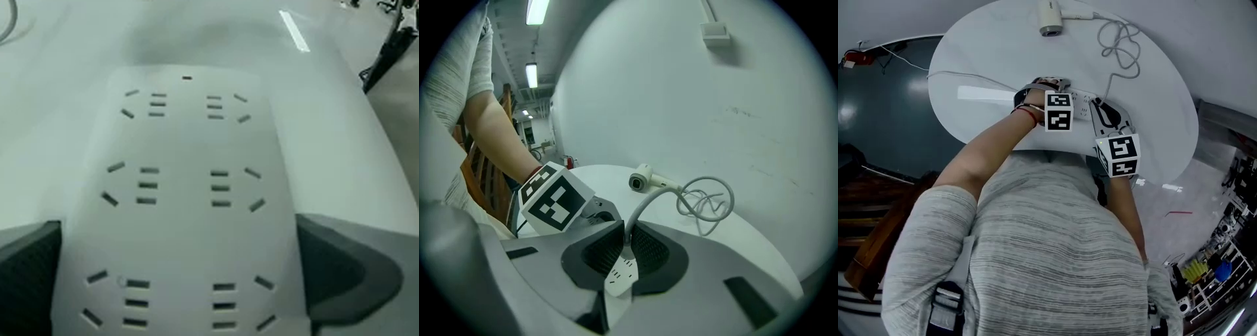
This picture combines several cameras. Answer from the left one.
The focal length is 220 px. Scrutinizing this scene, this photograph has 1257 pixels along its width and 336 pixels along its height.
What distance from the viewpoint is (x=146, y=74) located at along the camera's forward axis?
0.365 ft

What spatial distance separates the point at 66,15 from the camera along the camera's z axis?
0.167 metres

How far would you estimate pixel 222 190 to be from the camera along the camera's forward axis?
9.1 centimetres

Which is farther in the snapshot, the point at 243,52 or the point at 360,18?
the point at 360,18

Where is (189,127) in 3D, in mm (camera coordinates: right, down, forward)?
(-9, -18, 101)

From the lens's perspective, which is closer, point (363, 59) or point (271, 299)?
point (271, 299)

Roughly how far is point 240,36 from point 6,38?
0.238 meters

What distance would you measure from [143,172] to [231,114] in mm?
52

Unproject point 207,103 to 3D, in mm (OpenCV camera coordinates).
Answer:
(0, -32, 109)

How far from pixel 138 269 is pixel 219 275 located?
0.027 metres

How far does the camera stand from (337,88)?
6.89 inches

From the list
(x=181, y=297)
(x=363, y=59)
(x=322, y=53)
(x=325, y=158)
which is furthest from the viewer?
(x=363, y=59)

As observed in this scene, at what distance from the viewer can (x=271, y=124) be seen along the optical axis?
110 millimetres

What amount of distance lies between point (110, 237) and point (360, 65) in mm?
2047

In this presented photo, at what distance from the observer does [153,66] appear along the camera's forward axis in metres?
0.114

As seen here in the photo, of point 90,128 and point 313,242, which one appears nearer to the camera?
point 313,242

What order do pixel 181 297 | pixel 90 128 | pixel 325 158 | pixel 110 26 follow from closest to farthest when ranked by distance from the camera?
pixel 181 297, pixel 90 128, pixel 325 158, pixel 110 26

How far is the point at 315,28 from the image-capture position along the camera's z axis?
0.220 m

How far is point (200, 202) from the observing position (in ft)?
0.285

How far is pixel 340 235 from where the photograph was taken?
7.4 centimetres

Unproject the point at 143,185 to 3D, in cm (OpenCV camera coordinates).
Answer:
(-2.6, 0.7, 8.7)

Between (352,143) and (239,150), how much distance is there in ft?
0.342

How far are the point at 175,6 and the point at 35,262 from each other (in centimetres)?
24.9
